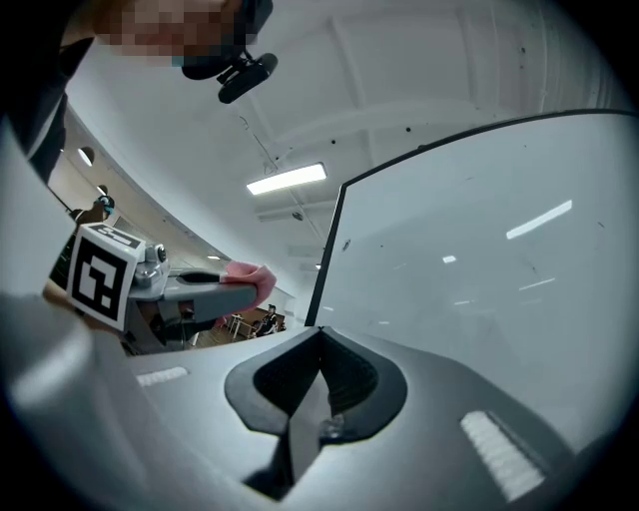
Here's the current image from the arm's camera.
Pixel (414, 155) sits 0.26 m from the camera.
The 3D distance between pixel (424, 298) and pixel (324, 116) comes to 2.37 m.
Seen from the camera, pixel (414, 139) lies at a depth of 1.53 m.
The distance from pixel (385, 142) to pixel (414, 155) is 2.06 m.
Pixel (329, 296) sits 0.24 m from the camera.
Measured from the camera, pixel (324, 116) is 1.60 m away.
